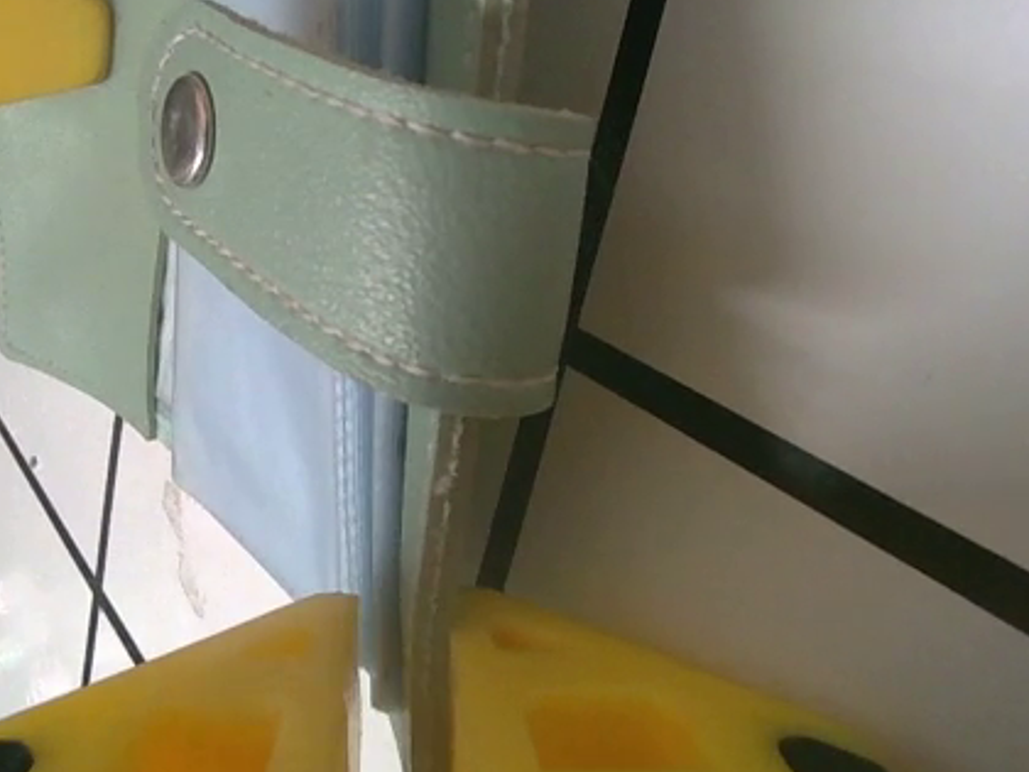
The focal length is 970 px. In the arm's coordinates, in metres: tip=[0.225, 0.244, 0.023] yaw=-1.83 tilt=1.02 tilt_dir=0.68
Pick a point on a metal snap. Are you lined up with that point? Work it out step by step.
Metal snap: at (189, 101)
Going straight down, the gripper lands at: (402, 642)
Error right in the picture ~ 0.000 m
Error up in the picture ~ 0.050 m
Picture right, in the arm's axes = (cos(yaw), sin(yaw)) = (cos(-1.83), sin(-1.83)) = (-0.256, -0.967)
Picture up, in the arm's axes = (-sin(yaw), cos(yaw)) = (0.967, -0.256)
Move = error right * picture right + error up * picture up = 0.000 * (-0.256, -0.967) + 0.050 * (0.967, -0.256) = (0.048, -0.013) m
Goal = tip + move = (0.225, 0.244) + (0.048, -0.013) = (0.273, 0.231) m
Length of the move = sqrt(0.048**2 + (-0.013)**2) = 0.050 m
Lined up (within 0.02 m)? 0.050 >= 0.02, so no
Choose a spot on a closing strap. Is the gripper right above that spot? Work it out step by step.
Closing strap: at (390, 219)
Going straight down, the gripper lands at: (402, 642)
Error right in the picture ~ 0.023 m
Error up in the picture ~ 0.037 m
Picture right, in the arm's axes = (cos(yaw), sin(yaw)) = (cos(-1.83), sin(-1.83)) = (-0.256, -0.967)
Picture up, in the arm's axes = (-sin(yaw), cos(yaw)) = (0.967, -0.256)
Move = error right * picture right + error up * picture up = 0.023 * (-0.256, -0.967) + 0.037 * (0.967, -0.256) = (0.030, -0.032) m
Goal = tip + move = (0.225, 0.244) + (0.030, -0.032) = (0.255, 0.212) m
Length of the move = sqrt(0.030**2 + (-0.032)**2) = 0.044 m
Lined up (within 0.02 m)? 0.044 >= 0.02, so no
